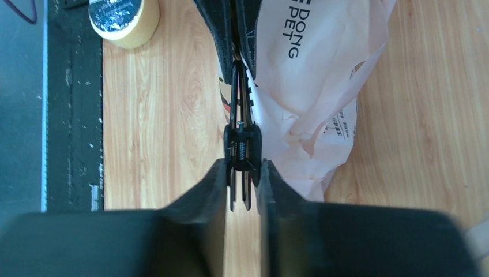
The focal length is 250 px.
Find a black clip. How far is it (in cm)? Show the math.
Location: (241, 131)
Endpoints: (224, 135), (260, 135)
Span in the image = 260 - 224 = 36 px
True span: about 2.1 cm
Distance = focal length * true span / span in the image = 250 * 2.1 / 36 = 14.6 cm
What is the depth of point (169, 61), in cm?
37.1
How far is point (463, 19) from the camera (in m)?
0.264
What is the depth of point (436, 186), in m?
0.260
